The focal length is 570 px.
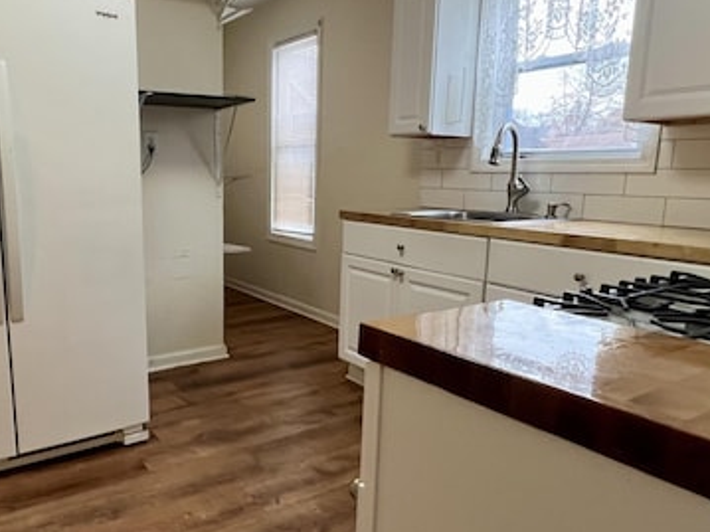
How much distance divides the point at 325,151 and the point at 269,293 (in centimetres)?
143

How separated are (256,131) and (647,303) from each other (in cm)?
450

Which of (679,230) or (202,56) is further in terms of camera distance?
(202,56)

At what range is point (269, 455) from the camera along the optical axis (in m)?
2.31

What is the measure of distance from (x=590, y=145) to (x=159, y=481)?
2298 mm

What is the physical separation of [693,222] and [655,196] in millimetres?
171

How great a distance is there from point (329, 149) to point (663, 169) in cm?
234

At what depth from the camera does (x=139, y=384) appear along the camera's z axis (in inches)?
90.4

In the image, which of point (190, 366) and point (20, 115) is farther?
point (190, 366)

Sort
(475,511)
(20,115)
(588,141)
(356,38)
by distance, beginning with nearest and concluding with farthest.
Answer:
(475,511), (20,115), (588,141), (356,38)

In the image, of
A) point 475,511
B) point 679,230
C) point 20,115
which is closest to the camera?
point 475,511

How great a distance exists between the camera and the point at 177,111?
316cm

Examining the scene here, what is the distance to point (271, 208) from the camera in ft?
16.1

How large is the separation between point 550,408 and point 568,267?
1.54 m

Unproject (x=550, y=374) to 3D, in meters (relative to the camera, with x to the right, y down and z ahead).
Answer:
(0.18, 0.10, 0.56)

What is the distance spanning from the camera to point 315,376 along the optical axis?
3230mm

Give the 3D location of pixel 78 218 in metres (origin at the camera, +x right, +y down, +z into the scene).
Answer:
(-1.06, -0.18, 2.05)

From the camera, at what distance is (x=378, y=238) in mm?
2776

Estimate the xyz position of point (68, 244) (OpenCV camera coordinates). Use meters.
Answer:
(-1.09, -0.08, 2.03)

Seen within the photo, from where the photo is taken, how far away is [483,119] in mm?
3061

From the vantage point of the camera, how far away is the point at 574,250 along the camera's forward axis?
1.95m

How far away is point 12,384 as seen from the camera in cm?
195

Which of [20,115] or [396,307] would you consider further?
[396,307]
